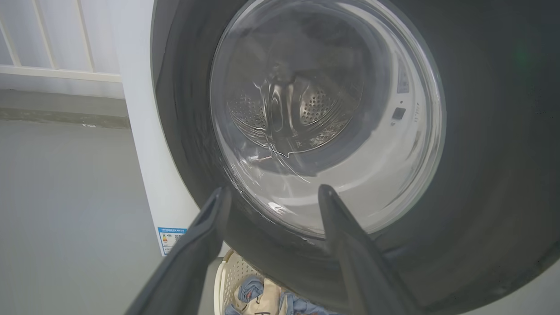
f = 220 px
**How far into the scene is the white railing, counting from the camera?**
964 millimeters

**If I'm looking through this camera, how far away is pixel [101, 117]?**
1024 millimeters

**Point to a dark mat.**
dark mat not found

